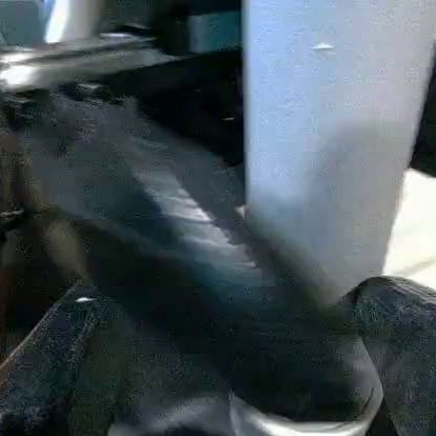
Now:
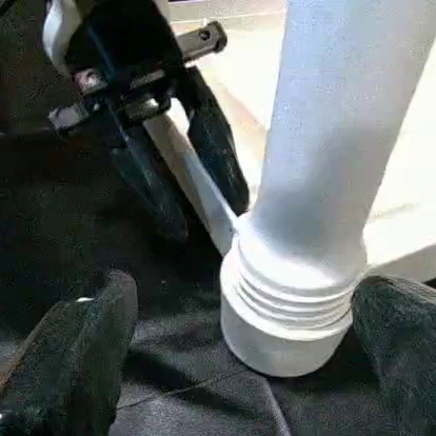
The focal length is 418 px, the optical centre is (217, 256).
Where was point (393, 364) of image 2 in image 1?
on the gripper
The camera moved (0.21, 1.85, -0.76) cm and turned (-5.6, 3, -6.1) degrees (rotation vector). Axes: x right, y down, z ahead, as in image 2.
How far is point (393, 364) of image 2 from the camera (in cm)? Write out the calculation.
Same point in image 1: it moves with the camera, so can't triangulate
Estimated depth ≈ 8.6 cm
